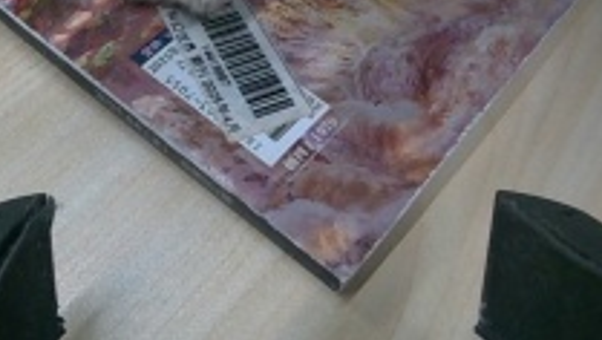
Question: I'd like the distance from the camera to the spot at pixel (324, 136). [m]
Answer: about 0.128 m

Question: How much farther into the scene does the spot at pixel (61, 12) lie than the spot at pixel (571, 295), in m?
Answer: about 0.055 m

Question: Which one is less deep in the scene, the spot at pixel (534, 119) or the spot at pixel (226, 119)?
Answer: the spot at pixel (226, 119)

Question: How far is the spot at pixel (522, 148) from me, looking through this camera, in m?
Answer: about 0.142 m

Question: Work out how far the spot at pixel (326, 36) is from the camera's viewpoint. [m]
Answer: about 0.142 m

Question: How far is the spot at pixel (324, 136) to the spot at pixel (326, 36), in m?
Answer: about 0.027 m

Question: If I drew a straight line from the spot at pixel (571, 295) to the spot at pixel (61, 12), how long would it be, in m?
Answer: about 0.113 m

